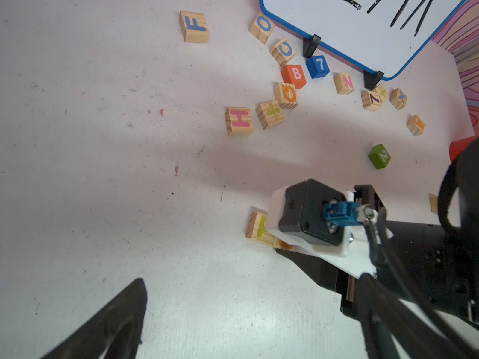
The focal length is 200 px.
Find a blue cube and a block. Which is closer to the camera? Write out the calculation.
Blue cube: at (317, 65), depth ≈ 32.3 cm
Block: at (193, 21), depth ≈ 24.6 cm
Comparison: 24.6 < 32.3
Answer: block
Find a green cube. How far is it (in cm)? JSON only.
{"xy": [378, 155], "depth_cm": 34.1}
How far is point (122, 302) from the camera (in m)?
0.083
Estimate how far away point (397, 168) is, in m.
0.379
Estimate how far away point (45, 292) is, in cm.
15.7
